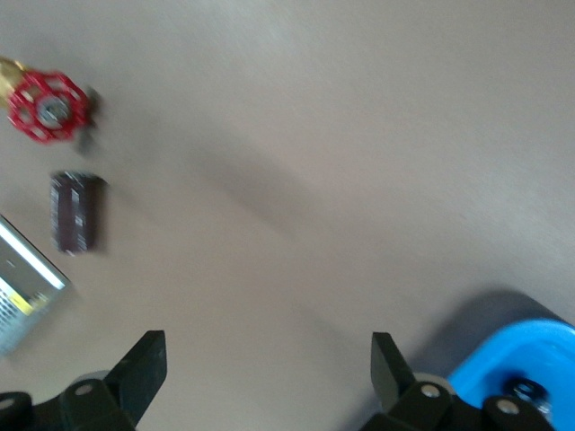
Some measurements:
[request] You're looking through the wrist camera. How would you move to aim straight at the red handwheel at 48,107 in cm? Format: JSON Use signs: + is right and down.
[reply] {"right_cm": -16, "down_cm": -13}
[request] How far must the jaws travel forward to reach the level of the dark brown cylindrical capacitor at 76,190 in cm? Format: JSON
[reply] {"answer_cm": 11}
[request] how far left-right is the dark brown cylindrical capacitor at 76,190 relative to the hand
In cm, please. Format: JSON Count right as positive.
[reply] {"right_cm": -15}
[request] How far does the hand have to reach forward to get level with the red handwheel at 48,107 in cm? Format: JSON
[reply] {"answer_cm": 9}
